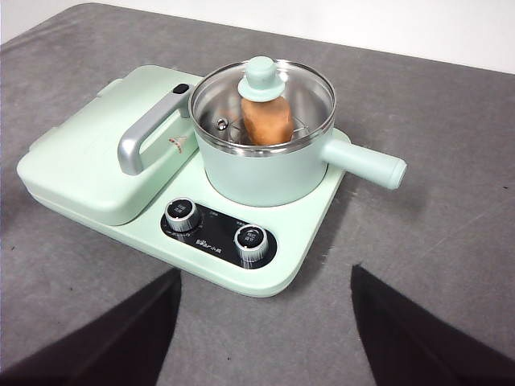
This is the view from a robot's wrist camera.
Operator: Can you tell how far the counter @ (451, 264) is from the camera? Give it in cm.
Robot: Approximately 40.8 cm.
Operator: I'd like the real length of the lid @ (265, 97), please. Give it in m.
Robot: close to 0.154 m
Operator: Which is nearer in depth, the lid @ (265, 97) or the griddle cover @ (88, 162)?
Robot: The lid, by the look of it.
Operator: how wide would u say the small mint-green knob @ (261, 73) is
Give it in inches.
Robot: 1.7 in, roughly.
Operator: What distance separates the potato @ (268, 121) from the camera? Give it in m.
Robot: I'd estimate 0.382 m.
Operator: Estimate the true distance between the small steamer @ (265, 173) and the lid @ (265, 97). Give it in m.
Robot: I get 0.076 m.
